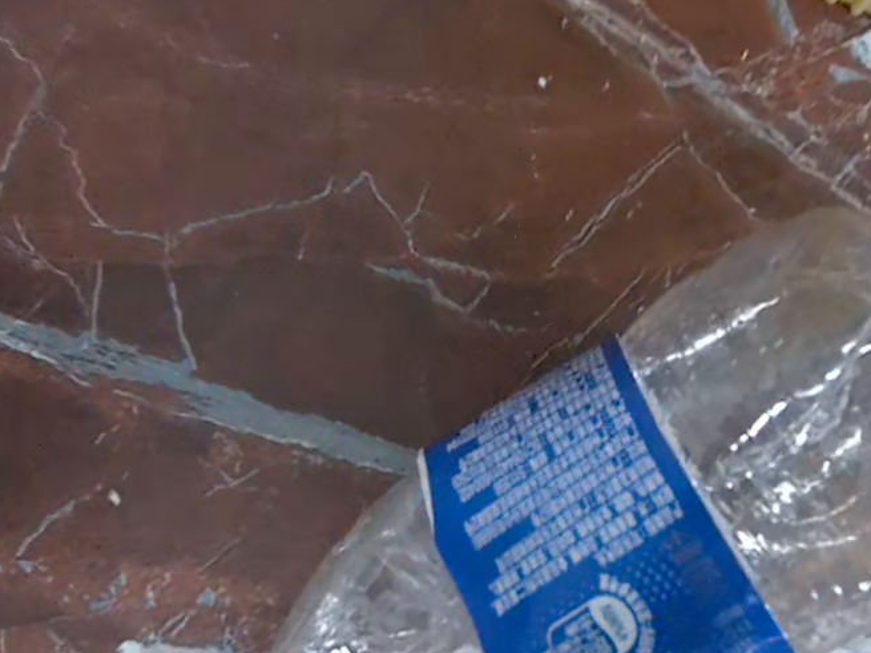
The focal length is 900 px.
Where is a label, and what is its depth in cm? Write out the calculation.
Pixel: (630, 637)
Edge pixels: (478, 640), (708, 508)
Apparent size = sqrt((708 - 478)^2 + (640 - 508)^2) = 265 px
Real size: about 4.0 cm
Distance from the camera = focal length * real size / apparent size = 900 * 4.0 / 265 = 13.6 cm
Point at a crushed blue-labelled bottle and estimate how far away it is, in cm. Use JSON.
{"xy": [763, 471], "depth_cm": 13.0}
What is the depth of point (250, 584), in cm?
18.3
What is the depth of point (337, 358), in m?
0.181
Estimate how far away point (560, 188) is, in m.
0.177
